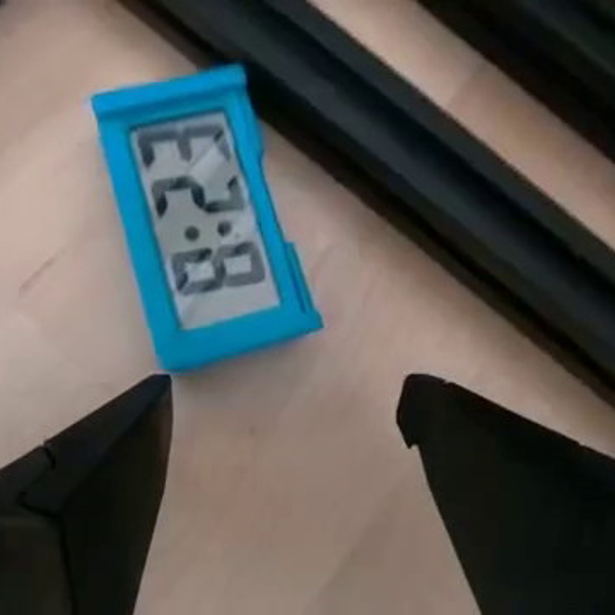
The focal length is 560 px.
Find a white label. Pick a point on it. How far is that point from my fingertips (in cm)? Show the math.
Where the fingertips would meet: at (302, 398), depth ≈ 10.9 cm
White label: at (200, 222), depth ≈ 11.9 cm
Forward = object depth − fingertip depth = 11.9 − 10.9 = 1.0 cm
Right of the fingertips ≈ -2.1 cm
Down from the fingertips ≈ -3.6 cm
Distance = √(forward² + right² + down²) = √(1.0² + (-2.1)² + (-3.6)²) = 4.3 cm
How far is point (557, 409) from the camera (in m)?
0.129
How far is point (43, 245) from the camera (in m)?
0.123
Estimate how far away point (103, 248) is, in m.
0.124
